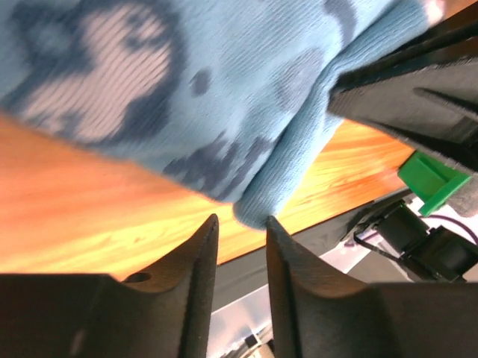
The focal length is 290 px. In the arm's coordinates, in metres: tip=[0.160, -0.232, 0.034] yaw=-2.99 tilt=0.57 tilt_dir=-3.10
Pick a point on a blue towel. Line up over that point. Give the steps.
Blue towel: at (205, 91)
Where the gripper would land: (241, 221)
Error right in the image ≈ -0.010 m
Error up in the image ≈ 0.080 m
Image right, in the arm's axes = (cos(yaw), sin(yaw)) = (cos(-2.99), sin(-2.99)) = (-0.989, -0.151)
Image up, in the arm's axes = (-sin(yaw), cos(yaw)) = (0.151, -0.989)
Move = error right · image right + error up · image up = -0.010 · (-0.989, -0.151) + 0.080 · (0.151, -0.989) = (0.022, -0.078) m
Goal = tip + move = (0.160, -0.232) + (0.022, -0.078) = (0.182, -0.310) m
Distance to move = √(0.022² + (-0.078)²) = 0.081 m
Lined up to begin with (within 0.02 m)? 0.081 ≥ 0.02, so no
